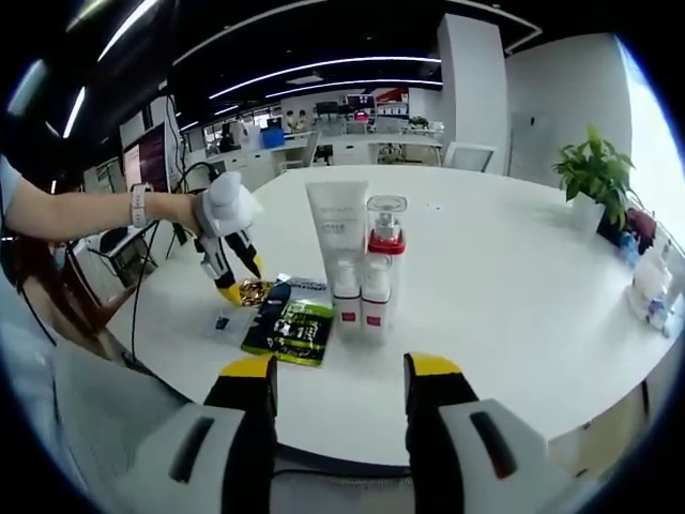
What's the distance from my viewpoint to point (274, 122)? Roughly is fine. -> Approximately 5.06 meters.
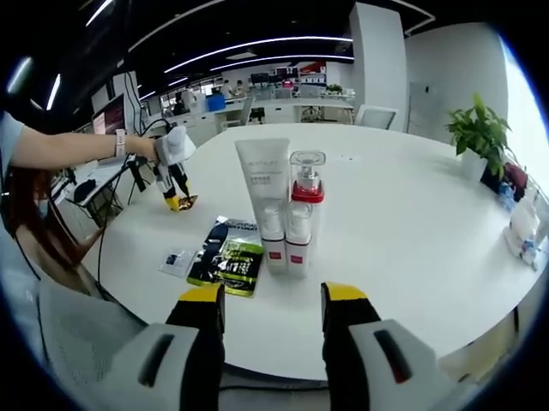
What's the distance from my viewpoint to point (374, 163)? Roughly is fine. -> Approximately 0.53 meters.
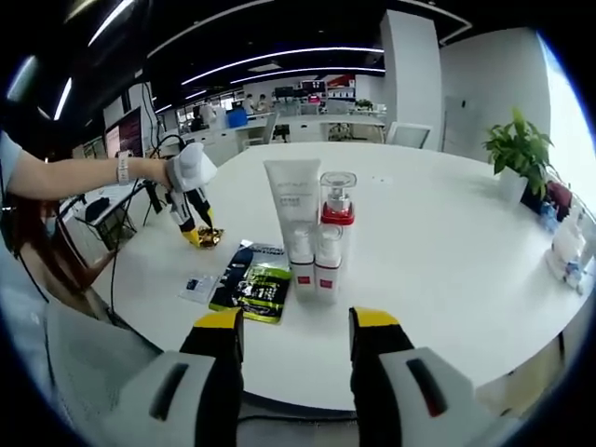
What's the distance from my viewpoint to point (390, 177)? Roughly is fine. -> Approximately 0.60 meters.
